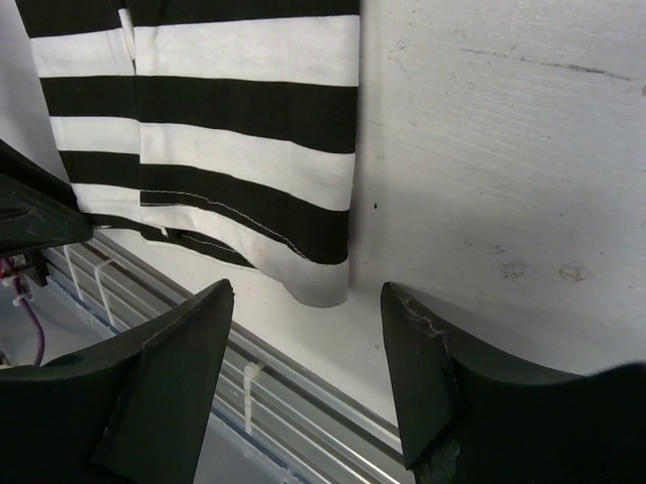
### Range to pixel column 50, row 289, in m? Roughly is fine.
Pixel column 50, row 289 sits about 0.42 m away.

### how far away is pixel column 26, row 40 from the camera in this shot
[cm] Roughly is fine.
23 cm or so.

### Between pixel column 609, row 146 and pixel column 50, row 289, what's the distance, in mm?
I get 492 mm.

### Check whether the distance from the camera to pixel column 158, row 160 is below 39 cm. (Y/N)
Y

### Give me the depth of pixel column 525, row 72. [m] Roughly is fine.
It's roughly 0.10 m from the lens.

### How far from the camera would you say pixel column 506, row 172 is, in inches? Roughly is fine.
Looks like 4 in.

